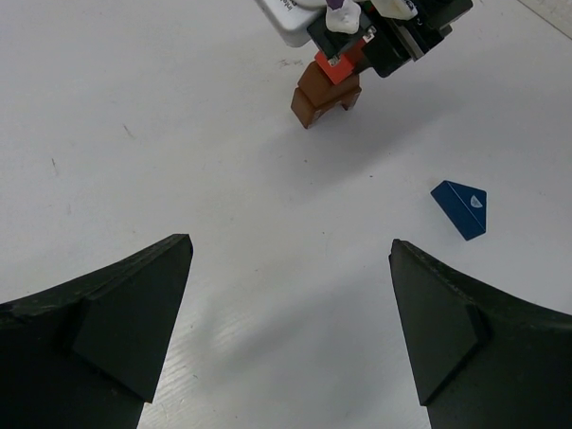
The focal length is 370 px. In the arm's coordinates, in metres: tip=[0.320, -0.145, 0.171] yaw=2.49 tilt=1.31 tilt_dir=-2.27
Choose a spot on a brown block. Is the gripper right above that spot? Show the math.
Brown block: pixel (316, 85)
Going straight down, the gripper lands at: (261, 308)
Error right in the picture ≈ 0.034 m
Error up in the picture ≈ 0.182 m
Picture right, in the arm's axes = (cos(yaw), sin(yaw)) = (cos(2.49), sin(2.49)) = (-0.795, 0.606)
Picture up, in the arm's axes = (-sin(yaw), cos(yaw)) = (-0.606, -0.795)
Move = error right * picture right + error up * picture up = 0.034 * (-0.795, 0.606) + 0.182 * (-0.606, -0.795) = (-0.137, -0.124) m
Goal = tip + move = (0.320, -0.145) + (-0.137, -0.124) = (0.183, -0.269) m
Distance to move = sqrt((-0.137)^2 + (-0.124)^2) = 0.185 m
Lined up (within 0.02 m)? 0.185 >= 0.02, so no
